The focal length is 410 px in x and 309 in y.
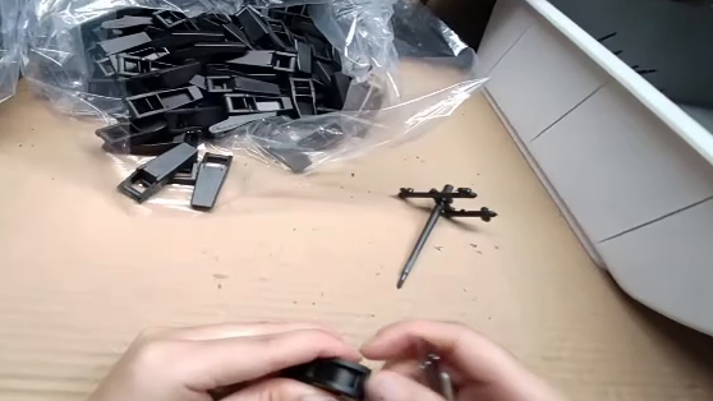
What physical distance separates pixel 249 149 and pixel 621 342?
271mm

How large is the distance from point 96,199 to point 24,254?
0.172ft

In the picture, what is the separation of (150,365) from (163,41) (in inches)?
10.96

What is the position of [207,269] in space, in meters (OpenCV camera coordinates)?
(-0.082, 0.050, 0.217)

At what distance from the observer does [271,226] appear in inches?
9.79

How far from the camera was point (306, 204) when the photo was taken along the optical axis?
0.27 meters

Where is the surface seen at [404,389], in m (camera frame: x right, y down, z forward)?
(0.013, 0.080, 0.147)

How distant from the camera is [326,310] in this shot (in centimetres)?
22.8

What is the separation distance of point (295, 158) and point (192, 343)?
18.0cm

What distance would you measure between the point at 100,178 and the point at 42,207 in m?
0.04

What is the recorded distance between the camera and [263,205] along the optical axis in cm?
25.8

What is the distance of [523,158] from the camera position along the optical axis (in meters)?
0.39

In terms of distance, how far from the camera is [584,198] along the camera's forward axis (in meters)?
0.33

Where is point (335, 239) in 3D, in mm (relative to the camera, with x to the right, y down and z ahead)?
(-15, 32, 259)

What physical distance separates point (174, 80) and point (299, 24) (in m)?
0.15

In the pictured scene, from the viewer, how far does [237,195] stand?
0.26 metres

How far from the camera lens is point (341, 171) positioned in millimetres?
301

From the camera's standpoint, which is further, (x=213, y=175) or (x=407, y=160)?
(x=407, y=160)

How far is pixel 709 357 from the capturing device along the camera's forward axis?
30.2 centimetres
